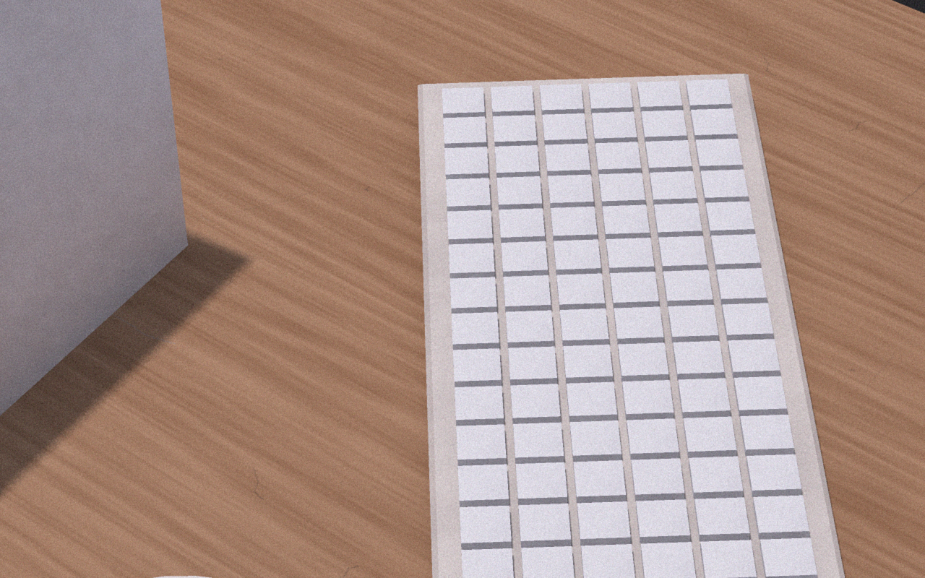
**How far into the scene is the spot at (594, 25), counting from the camera in cm? Return JSON.**
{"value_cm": 108.2}

**Estimate, in the real 3D scene, the distance from the spot at (888, 59) to the keyboard at (612, 337). (in cm) Return JSON.**
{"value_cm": 21.8}

**Tell me the distance between the camera and the keyboard at (612, 337). (in cm) Return JSON.**
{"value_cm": 91.5}

**How far from the spot at (663, 281) is the spot at (423, 178) in cm? Return JSON.**
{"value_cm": 10.7}

**Distance of the spot at (783, 531) from the lens in cm? Return JSON.**
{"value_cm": 83.9}

**Estimate the camera's range to the spot at (423, 178). (in cm) Return JSON.**
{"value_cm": 98.6}

**If I'm looking through this camera, how far away is the spot at (888, 59) in cm? Return JSON.**
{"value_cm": 106.1}

**Guess how far the spot at (798, 240) is from the lens. (in cm) Return JSON.**
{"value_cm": 97.5}

